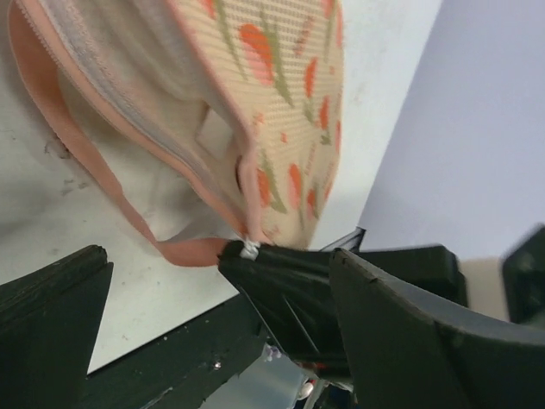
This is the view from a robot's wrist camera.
How big is the sideways gap from the hand to the bag at [205, 78], and which way? left: 0.4 cm
How far does the pink strap at [192, 254] sit from the gripper fingertips? 8.3 cm
Would the bag at [205, 78] remain out ahead of the end effector after it moves 4.8 cm forward? Return a boolean. false
